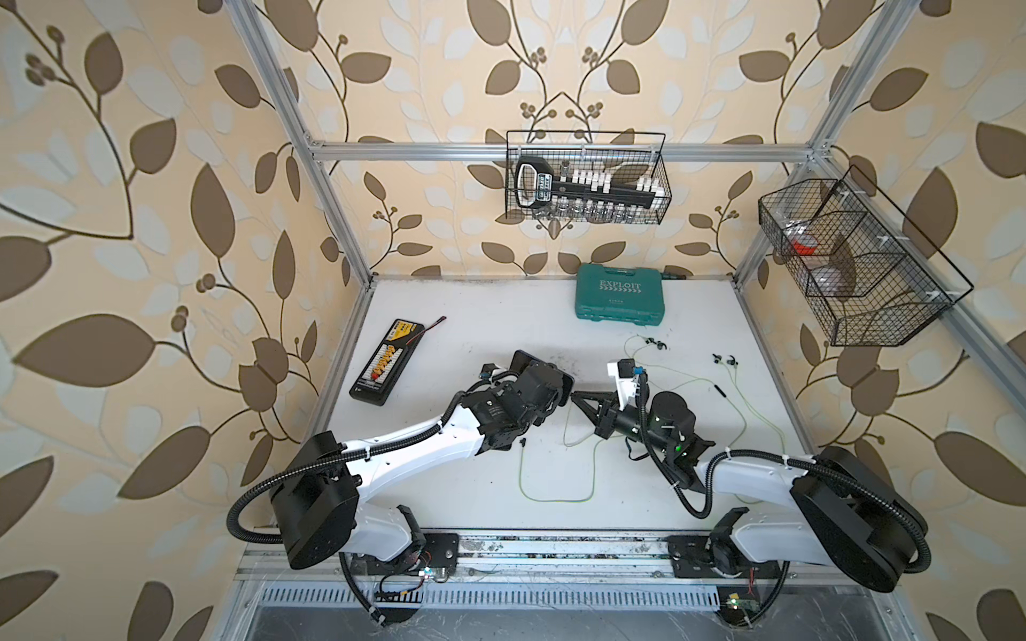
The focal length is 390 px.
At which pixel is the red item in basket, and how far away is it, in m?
(805, 244), 0.822 m
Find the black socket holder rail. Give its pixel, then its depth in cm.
(576, 192), 84.8 cm
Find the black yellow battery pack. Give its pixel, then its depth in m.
(377, 381), 0.957 m
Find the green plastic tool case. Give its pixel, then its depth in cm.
(637, 296), 112.7 cm
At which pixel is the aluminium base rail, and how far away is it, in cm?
(690, 569), 73.7 cm
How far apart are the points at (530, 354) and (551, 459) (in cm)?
24.5
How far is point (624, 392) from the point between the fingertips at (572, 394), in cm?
11.4
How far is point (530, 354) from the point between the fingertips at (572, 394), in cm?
12.1
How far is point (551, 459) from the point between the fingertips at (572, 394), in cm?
18.2
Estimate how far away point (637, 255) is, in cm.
120.2
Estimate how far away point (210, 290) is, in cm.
68.1
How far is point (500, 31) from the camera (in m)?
0.768
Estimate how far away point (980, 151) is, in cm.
60.5
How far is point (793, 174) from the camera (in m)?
0.989
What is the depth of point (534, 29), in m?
0.765
